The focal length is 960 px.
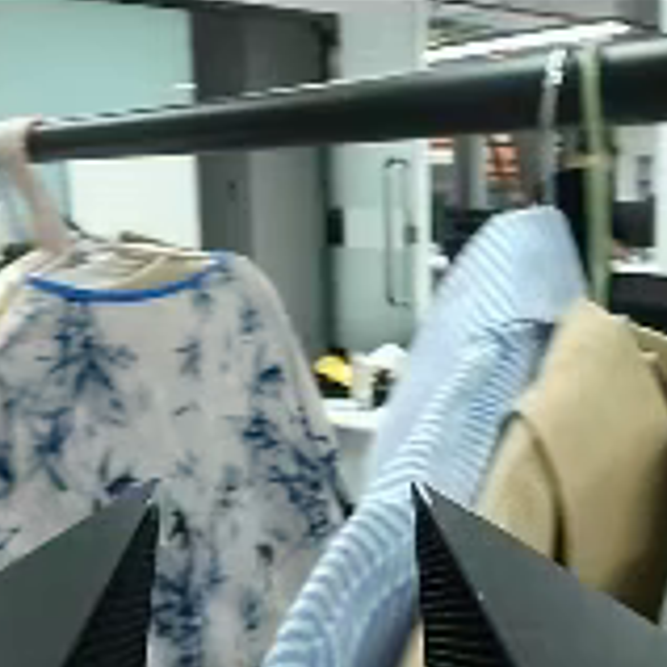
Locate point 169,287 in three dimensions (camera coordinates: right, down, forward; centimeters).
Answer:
(-12.1, -3.4, 70.7)

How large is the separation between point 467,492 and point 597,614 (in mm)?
179

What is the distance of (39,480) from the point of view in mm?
596

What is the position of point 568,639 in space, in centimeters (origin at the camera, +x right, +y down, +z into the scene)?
(2.6, 3.4, 10.5)

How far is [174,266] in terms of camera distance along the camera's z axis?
2.374 ft

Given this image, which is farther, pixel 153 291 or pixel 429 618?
pixel 153 291

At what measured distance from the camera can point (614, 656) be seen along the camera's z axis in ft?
0.330

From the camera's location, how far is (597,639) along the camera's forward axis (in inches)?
4.10

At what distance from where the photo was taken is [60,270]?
2.171 ft

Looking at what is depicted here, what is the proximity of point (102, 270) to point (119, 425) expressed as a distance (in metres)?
0.113

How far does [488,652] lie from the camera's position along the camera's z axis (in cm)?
11.2

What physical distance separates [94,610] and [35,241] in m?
0.602

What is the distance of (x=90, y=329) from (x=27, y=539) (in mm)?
148

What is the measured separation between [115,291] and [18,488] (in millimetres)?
156

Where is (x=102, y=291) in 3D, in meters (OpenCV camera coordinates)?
(-0.159, -0.029, 0.659)

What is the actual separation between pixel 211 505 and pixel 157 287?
285 mm

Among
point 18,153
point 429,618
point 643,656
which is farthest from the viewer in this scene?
point 18,153

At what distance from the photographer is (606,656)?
101 mm

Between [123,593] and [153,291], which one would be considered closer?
[123,593]

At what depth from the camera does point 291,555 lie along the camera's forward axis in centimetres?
99.6

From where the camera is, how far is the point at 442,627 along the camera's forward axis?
0.445 feet

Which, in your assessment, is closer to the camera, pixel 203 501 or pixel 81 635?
pixel 81 635

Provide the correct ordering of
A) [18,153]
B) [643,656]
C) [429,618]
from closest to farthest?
[643,656] < [429,618] < [18,153]
